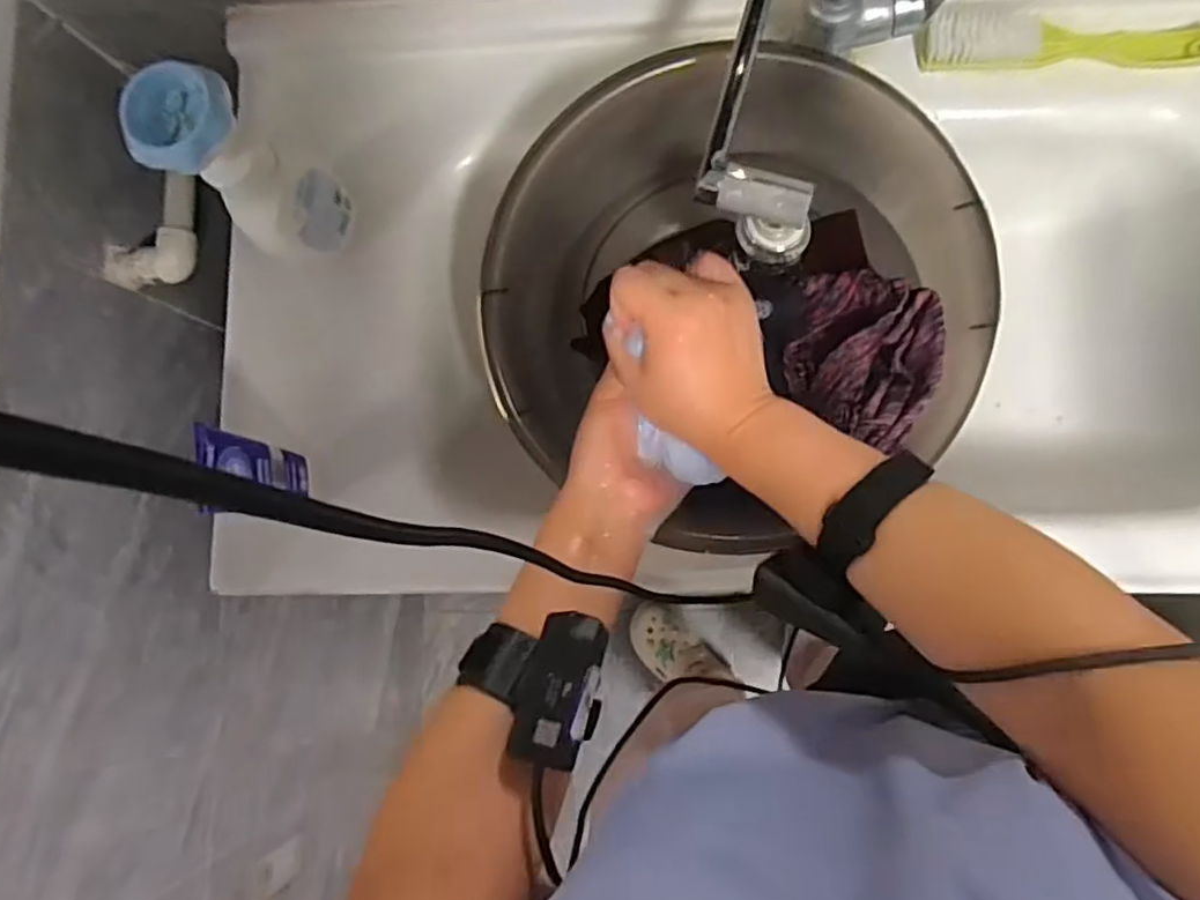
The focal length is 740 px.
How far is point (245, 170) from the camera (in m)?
0.523
